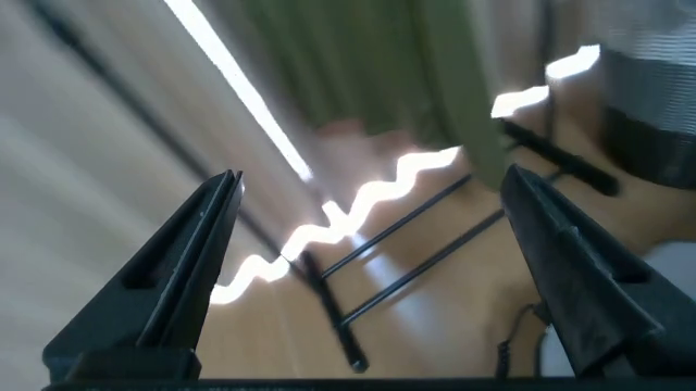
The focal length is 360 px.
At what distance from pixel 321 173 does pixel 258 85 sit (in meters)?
0.31

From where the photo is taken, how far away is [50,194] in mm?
811

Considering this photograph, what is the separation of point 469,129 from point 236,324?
2.972ft

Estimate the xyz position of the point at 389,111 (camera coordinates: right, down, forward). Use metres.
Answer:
(0.089, -0.151, 0.651)

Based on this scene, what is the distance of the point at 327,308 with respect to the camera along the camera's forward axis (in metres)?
0.96

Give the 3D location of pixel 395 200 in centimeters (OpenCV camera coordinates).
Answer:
(16.8, 2.2, 111.3)

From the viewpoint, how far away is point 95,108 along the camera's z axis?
2.401 ft

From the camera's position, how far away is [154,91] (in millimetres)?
748

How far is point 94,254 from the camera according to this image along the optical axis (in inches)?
36.78

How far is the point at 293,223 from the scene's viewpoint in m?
1.12

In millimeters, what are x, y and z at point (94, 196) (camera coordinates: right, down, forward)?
(-587, 7, 834)

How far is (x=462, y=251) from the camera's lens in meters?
0.92

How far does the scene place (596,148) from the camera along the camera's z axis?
0.94m

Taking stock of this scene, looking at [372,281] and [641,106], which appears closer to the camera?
[641,106]

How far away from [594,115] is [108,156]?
1.27m

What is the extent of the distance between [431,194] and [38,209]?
1.01 metres

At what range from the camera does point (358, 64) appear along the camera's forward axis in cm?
59.5

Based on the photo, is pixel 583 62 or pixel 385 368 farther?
pixel 583 62

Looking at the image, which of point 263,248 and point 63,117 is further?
point 263,248

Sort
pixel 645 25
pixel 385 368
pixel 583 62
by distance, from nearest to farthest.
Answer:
pixel 645 25
pixel 385 368
pixel 583 62

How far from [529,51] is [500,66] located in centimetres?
9.2

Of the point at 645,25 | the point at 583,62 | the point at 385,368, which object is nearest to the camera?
the point at 645,25

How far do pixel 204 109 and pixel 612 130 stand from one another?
974 millimetres
